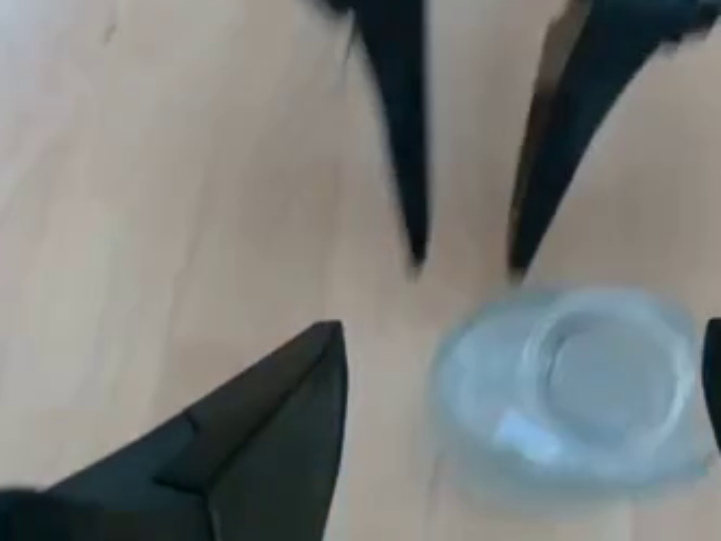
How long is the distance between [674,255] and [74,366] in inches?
7.52

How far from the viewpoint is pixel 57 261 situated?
0.235 meters

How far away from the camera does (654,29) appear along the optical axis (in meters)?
0.148

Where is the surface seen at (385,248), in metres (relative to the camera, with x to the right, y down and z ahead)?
(0.009, -0.007, 0.231)

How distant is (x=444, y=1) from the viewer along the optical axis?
0.267 meters

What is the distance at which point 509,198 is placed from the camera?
0.773 feet

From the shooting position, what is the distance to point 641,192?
23.4 cm

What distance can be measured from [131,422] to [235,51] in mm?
134

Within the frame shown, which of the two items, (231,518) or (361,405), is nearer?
(231,518)

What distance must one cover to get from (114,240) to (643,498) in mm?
181

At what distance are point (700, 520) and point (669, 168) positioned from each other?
0.116 metres

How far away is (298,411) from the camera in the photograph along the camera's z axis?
8.3cm

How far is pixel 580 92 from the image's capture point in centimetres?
16.2

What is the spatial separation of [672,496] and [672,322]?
0.175ft

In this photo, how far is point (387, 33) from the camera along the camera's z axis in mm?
159

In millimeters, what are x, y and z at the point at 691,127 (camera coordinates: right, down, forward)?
(120, -52, 242)

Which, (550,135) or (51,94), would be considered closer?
(550,135)

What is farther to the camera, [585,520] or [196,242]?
[196,242]

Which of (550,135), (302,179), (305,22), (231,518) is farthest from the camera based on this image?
(305,22)

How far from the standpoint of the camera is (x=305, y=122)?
24.9 cm

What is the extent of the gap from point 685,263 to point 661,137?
0.160 feet

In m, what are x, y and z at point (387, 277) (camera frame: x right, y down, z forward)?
(0.009, 0.002, 0.228)

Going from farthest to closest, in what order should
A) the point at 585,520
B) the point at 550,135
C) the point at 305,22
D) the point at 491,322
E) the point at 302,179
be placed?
the point at 305,22, the point at 302,179, the point at 491,322, the point at 585,520, the point at 550,135
